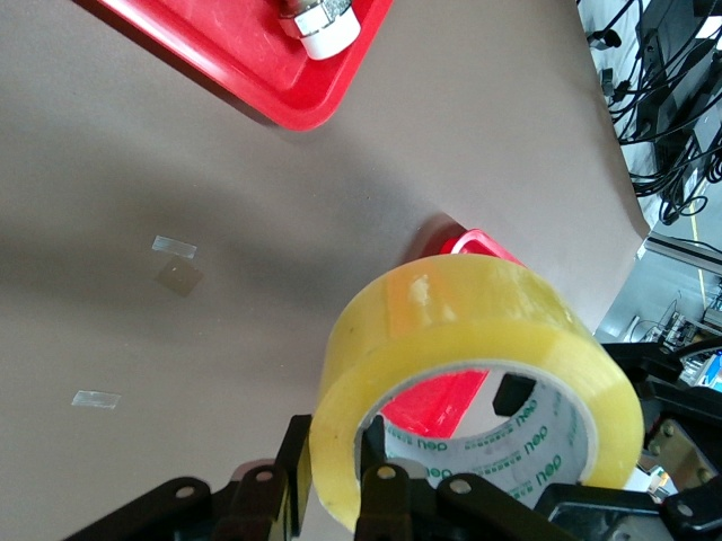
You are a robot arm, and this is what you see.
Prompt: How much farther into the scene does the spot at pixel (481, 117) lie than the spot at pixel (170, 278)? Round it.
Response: Relative to the camera, the spot at pixel (481, 117) is deeper than the spot at pixel (170, 278) by 15 cm.

